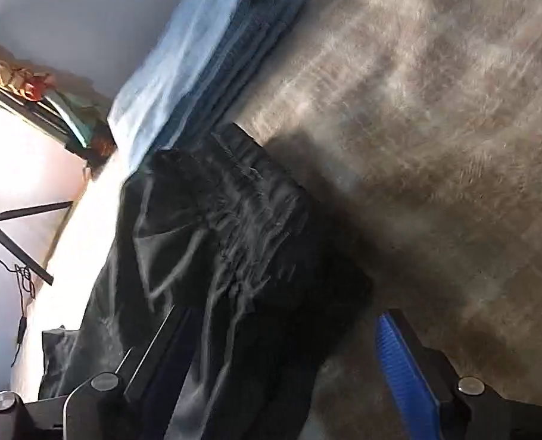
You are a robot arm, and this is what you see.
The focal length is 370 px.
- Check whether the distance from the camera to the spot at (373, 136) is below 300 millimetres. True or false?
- True
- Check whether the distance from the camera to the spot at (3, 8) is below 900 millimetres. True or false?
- True
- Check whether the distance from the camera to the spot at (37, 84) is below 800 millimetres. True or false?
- True
